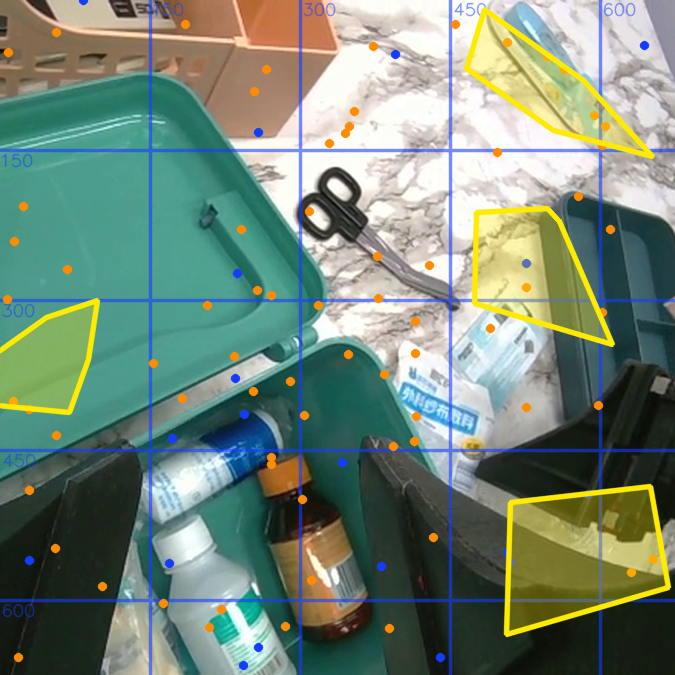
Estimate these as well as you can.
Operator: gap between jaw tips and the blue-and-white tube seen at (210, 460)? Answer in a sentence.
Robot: The distance separating the blue-and-white tube seen at (210, 460) from the fingertips is 0.177 m.
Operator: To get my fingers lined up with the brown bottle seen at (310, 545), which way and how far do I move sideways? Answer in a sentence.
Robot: Compared with the fingertips, the brown bottle seen at (310, 545) sits off to the side by 0.026 m to the right.
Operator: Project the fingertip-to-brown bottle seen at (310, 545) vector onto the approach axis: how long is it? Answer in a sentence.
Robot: Only counting the approach direction, the brown bottle seen at (310, 545) is forward of the fingertip plane by 0.055 m.
